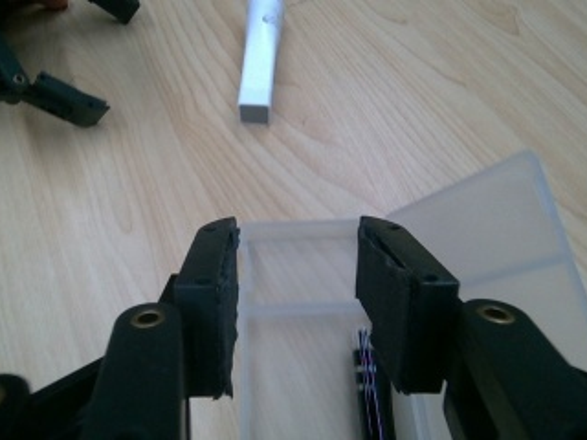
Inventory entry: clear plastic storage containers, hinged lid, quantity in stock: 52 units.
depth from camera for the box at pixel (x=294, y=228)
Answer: ~21.9 centimeters
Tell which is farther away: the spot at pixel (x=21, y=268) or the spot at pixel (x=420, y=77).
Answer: the spot at pixel (x=420, y=77)
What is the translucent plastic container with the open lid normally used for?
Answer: It is normally used for storing and protecting small items.
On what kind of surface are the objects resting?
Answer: They are resting on a light surface with a wood-grain pattern.
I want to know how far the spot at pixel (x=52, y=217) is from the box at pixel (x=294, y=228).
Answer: ~13.6 centimeters
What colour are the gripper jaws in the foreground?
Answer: The gripper jaws are black.
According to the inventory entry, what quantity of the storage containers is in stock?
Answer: 52 units
